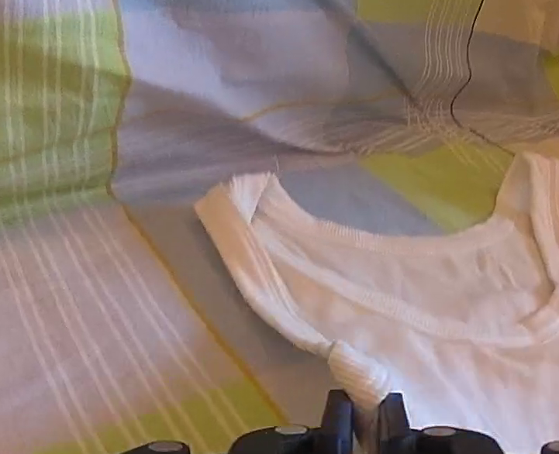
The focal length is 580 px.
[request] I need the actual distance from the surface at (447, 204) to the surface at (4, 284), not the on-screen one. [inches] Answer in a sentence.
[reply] The surface at (4, 284) lies at a distance from the surface at (447, 204) of about 10.8 inches.
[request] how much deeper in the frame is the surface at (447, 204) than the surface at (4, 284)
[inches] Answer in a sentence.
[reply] With the surface at (4, 284) set to zero depth, the surface at (447, 204) sits at 5.3 inches.
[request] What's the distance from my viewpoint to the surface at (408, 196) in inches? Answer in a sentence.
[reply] The surface at (408, 196) appears at a camera distance of 14.7 inches.
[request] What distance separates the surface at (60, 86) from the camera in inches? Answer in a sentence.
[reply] From the lens, the surface at (60, 86) is about 9.4 inches away.
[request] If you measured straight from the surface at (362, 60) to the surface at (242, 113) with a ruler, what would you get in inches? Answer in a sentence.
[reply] Taking depth into account, the surface at (362, 60) and the surface at (242, 113) are 4.2 inches apart.
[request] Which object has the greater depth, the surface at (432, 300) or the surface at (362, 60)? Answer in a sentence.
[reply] Seen from the camera, of the surface at (432, 300) and the surface at (362, 60) the further one is the surface at (362, 60).
